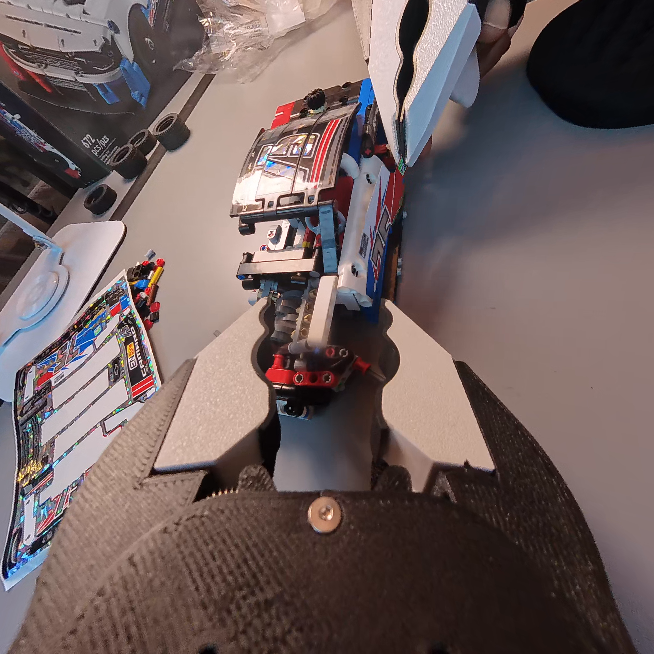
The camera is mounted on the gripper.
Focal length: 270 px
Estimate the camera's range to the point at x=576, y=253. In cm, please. 15.1
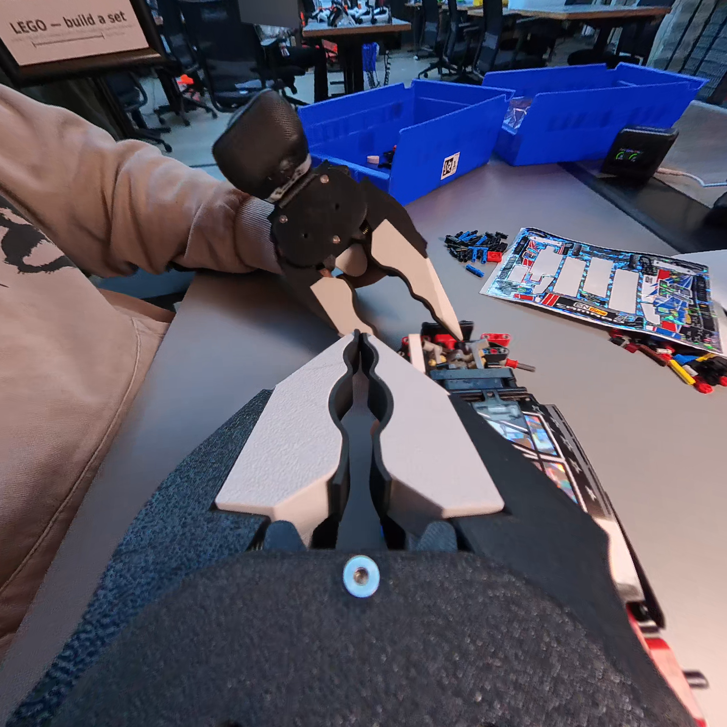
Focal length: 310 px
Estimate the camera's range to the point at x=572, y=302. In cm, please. 30.0
